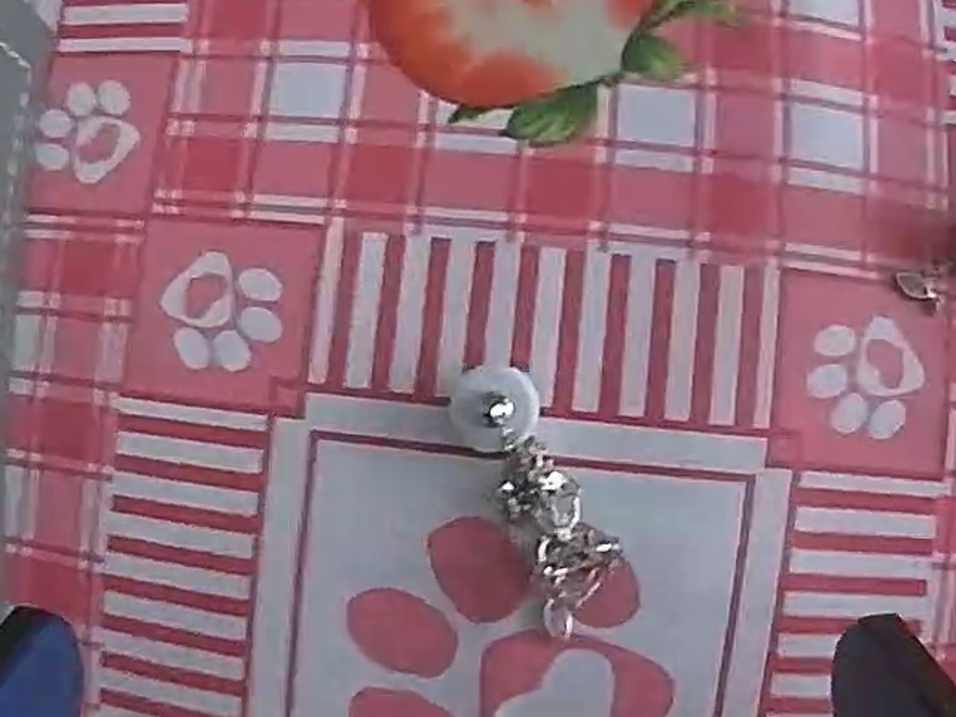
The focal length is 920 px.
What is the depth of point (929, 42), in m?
0.133
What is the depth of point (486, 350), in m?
0.134
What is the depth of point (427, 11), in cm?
14.0
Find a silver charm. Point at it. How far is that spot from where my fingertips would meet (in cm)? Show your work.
Where the fingertips would meet: at (450, 595), depth ≈ 13.1 cm
Silver charm: at (495, 403), depth ≈ 13.2 cm
Ahead = object depth - fingertip depth = 13.2 - 13.1 = 0.1 cm
Right of the fingertips ≈ 0.7 cm
Down from the fingertips ≈ -2.8 cm
Distance = √(ahead² + right² + down²) = √(0.1² + 0.7² + (-2.8)²) = 2.9 cm
